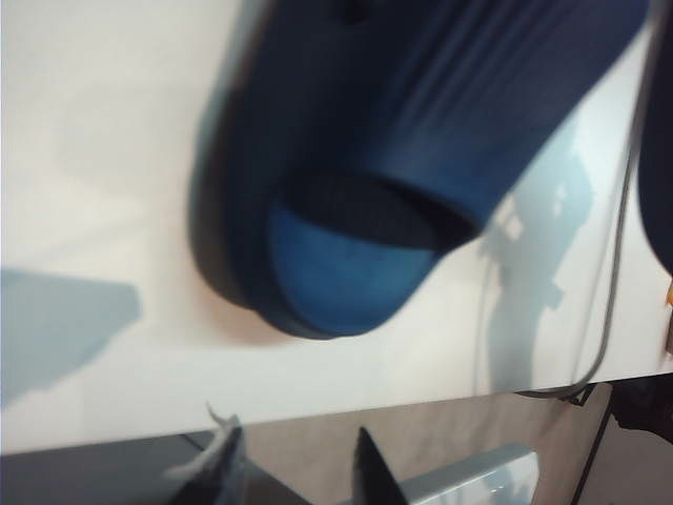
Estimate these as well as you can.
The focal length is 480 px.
How far off is the slipper located at (391, 118) from the fingertips in each gripper direction?
1: 1 inch left; 2 inches up; 2 inches forward 2: 1 inch left; 2 inches down; 2 inches forward 3: 1 inch right; 2 inches down; 2 inches forward 4: 1 inch right; 2 inches up; 2 inches forward
-> 4
